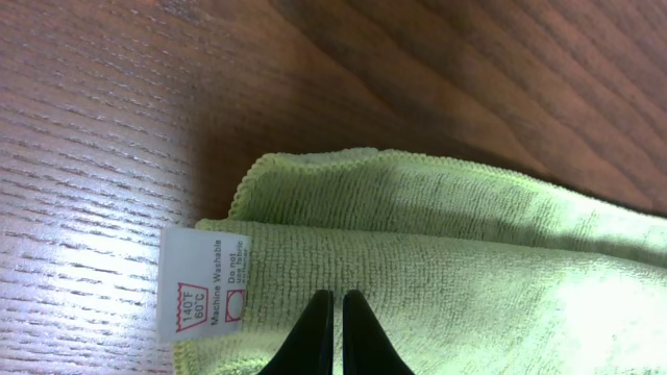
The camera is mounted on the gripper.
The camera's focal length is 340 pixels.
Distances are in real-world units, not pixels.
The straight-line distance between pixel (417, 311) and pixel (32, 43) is 140 millimetres.
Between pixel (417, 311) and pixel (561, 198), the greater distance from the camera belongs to pixel (561, 198).
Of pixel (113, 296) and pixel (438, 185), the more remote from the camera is pixel (438, 185).
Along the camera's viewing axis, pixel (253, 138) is 109 millimetres out.
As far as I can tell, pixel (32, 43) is 87 millimetres from the camera.
